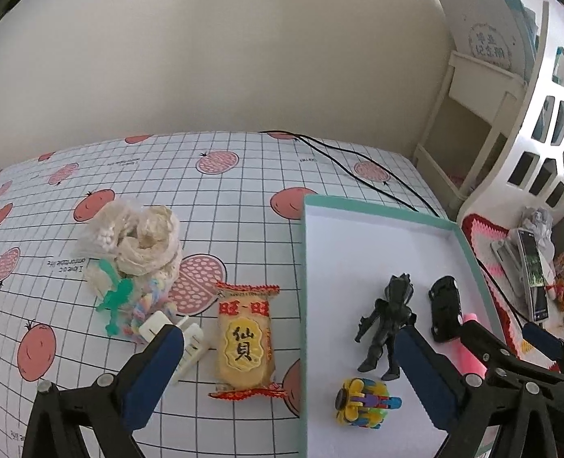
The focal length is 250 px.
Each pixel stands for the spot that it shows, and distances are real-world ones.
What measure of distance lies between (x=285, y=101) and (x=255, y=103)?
6.2cm

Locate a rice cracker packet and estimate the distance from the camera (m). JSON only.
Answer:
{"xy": [244, 342], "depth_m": 0.165}

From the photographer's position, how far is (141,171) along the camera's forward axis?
13.42 inches

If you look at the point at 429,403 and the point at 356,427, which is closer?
the point at 429,403

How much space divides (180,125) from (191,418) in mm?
549

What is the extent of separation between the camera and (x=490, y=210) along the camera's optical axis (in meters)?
0.320

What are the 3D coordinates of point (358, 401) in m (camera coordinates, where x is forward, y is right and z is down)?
(0.128, 0.050, 0.111)

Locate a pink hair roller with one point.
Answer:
(468, 357)

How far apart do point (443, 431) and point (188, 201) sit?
382 millimetres

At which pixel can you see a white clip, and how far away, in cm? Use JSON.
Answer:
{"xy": [192, 337], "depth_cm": 16.4}

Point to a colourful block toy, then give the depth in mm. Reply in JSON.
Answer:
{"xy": [364, 401], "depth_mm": 128}

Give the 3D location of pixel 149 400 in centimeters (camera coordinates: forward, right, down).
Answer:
(6.2, -4.7, 5.7)

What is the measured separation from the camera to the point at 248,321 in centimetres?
17.8

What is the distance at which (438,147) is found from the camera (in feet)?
1.722

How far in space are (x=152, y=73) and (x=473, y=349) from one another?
64.2 centimetres

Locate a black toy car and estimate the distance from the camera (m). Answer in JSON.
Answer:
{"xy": [444, 306], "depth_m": 0.206}

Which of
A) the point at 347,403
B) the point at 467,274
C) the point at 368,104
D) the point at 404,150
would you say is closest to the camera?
the point at 347,403

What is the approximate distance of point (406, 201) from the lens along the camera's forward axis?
14.33 inches

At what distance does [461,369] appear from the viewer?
17.3 cm

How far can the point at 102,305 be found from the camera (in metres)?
0.177

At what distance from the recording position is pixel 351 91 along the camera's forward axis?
18.45 inches

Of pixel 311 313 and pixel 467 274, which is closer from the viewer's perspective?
pixel 311 313
